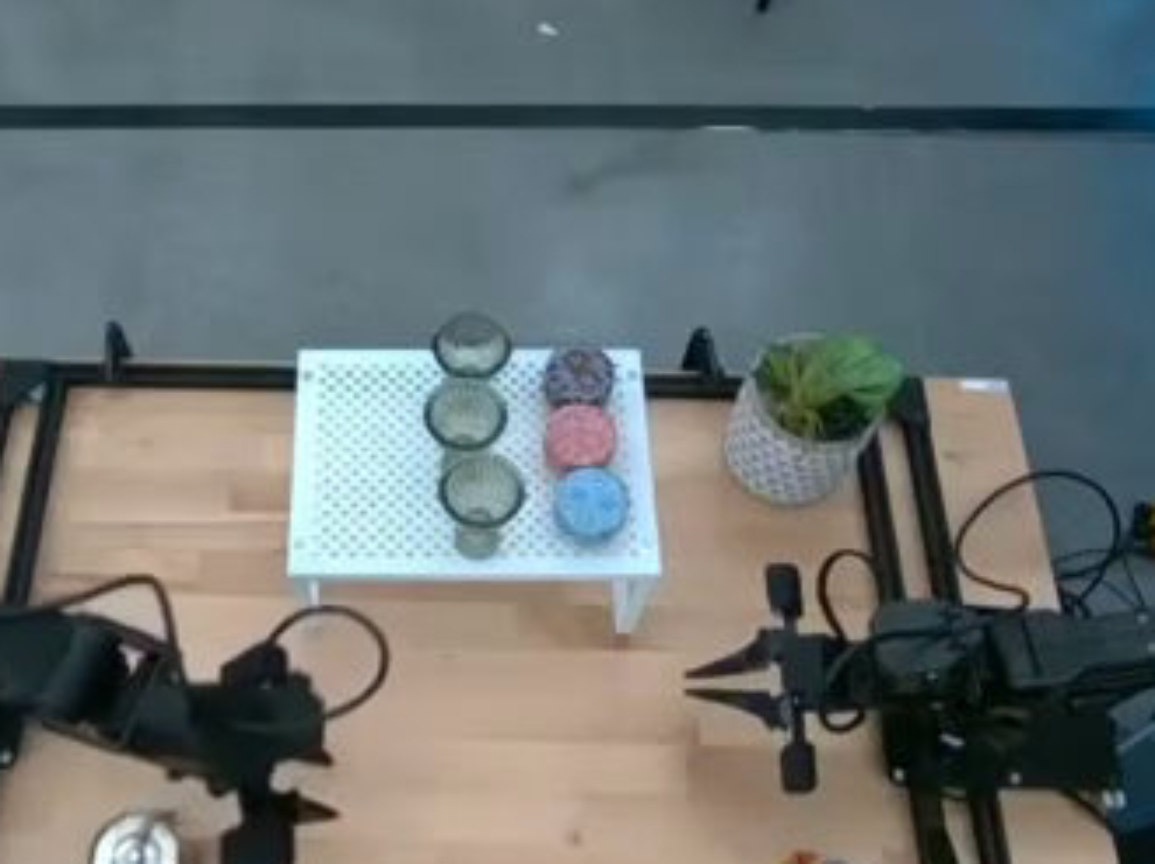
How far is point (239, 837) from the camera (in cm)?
80.0
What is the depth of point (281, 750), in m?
0.792
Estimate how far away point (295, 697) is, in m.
0.801
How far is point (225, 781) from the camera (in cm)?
81.4
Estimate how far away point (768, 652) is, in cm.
92.5
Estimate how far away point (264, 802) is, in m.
0.819
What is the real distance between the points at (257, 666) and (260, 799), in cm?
10.5
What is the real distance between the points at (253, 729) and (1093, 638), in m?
0.635
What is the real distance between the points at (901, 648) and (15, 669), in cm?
61.6
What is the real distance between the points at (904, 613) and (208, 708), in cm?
50.7
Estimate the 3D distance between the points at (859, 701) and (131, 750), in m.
0.565
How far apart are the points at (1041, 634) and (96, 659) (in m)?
0.700
